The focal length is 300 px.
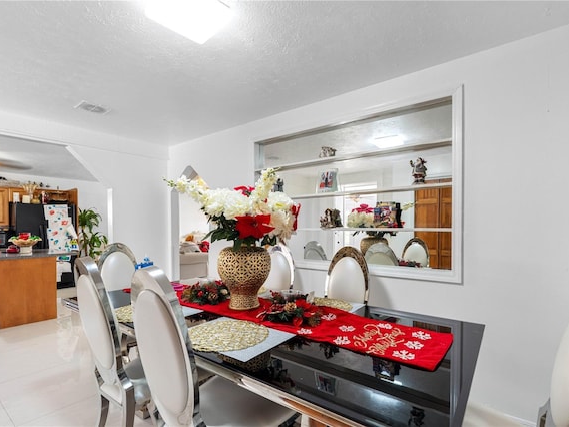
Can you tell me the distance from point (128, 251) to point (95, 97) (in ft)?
4.93

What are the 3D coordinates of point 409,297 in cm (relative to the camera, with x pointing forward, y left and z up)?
(229, -97, -65)

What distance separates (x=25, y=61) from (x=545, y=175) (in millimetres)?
3571

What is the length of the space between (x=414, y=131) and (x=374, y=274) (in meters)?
1.24

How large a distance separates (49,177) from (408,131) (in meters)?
7.83

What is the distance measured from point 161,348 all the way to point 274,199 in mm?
821

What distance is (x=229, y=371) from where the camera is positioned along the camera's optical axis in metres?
1.00

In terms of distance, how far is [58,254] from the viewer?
437 centimetres

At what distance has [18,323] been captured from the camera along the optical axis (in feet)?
12.9

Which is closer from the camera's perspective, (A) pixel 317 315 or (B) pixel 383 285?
(A) pixel 317 315

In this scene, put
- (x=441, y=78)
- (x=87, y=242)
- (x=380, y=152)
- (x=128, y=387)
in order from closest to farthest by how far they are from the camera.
(x=128, y=387) < (x=441, y=78) < (x=380, y=152) < (x=87, y=242)

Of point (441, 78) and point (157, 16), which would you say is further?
point (441, 78)

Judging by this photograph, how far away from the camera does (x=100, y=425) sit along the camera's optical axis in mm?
1610

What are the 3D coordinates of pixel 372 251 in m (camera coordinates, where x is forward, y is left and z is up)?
(2.71, -0.80, -0.34)

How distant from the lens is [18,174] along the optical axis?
22.0ft

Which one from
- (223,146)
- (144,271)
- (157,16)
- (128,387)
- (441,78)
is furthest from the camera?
(223,146)

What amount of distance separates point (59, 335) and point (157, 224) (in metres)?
1.75

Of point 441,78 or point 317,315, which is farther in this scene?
point 441,78

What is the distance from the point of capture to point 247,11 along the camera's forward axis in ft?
5.43

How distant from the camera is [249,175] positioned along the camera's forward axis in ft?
11.3

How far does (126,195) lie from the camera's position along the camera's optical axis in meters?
4.28

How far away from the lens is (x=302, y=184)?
339cm

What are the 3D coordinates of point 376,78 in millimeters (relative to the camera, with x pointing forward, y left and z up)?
(2419, -747, 1094)
